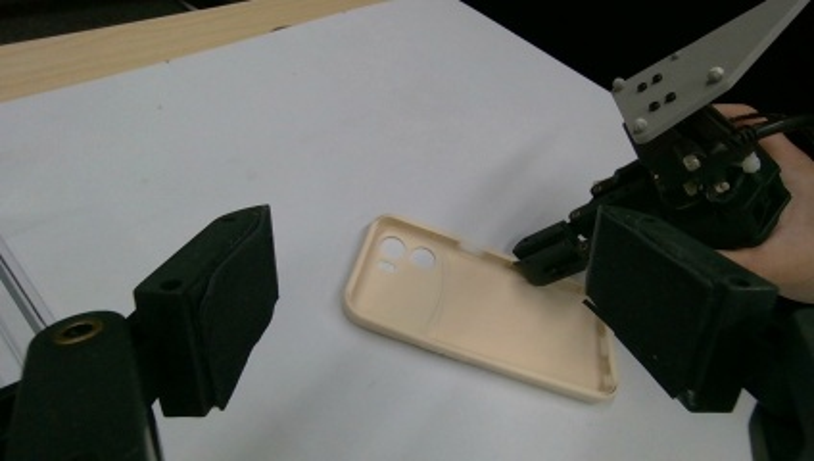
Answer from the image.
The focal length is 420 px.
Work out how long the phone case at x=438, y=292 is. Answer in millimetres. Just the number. 171
